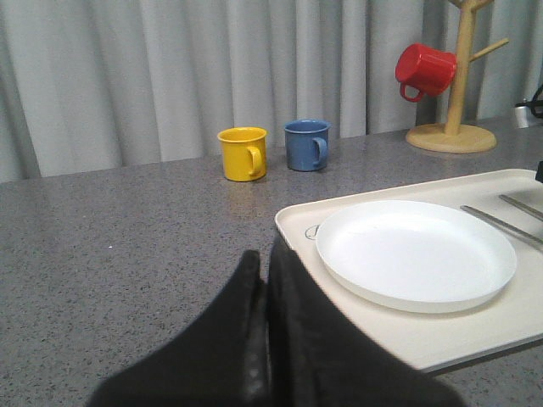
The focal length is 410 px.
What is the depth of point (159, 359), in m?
0.063
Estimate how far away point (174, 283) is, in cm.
40.3
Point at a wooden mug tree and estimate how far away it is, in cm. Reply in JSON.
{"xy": [450, 137], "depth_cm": 75.0}
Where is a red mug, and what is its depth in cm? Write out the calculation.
Location: (425, 68)
Edge pixels: (396, 66), (449, 83)
Size in the image = sqrt((449 - 396)^2 + (83 - 66)^2) = 56 px
Physical size: about 9.4 cm
Depth = focal length * physical size / size in the image = 410 * 9.4 / 56 = 68.8 cm
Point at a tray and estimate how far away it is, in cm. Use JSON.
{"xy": [430, 342], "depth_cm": 31.4}
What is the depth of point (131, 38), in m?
0.680
